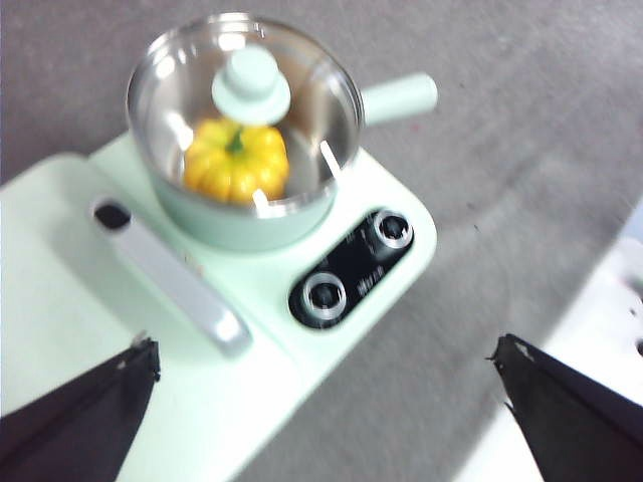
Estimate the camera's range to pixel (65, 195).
32.1 cm
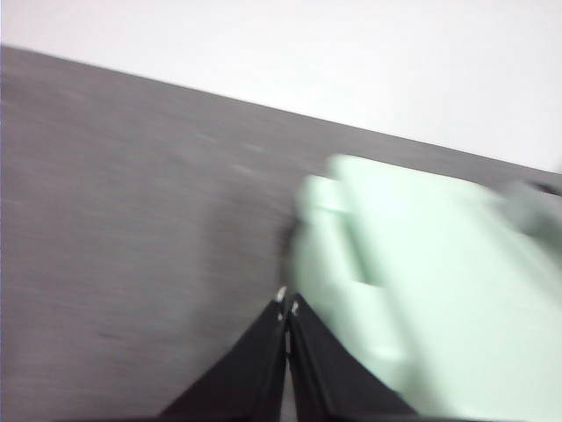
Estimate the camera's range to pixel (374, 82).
71.0 cm
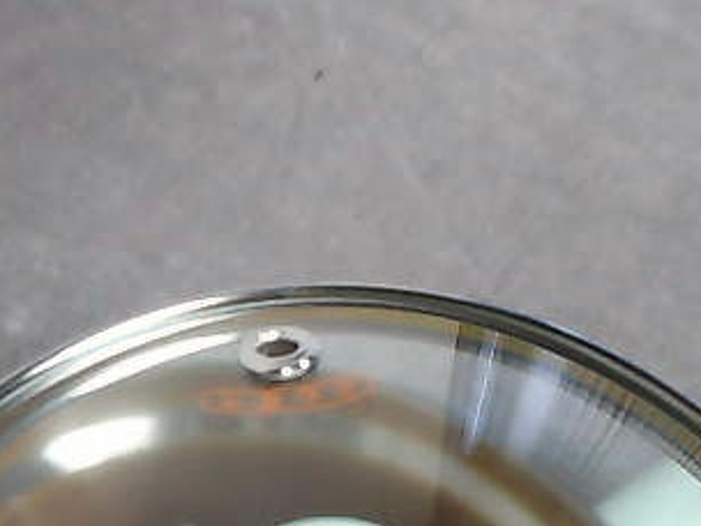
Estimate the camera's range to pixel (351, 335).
17.6 cm
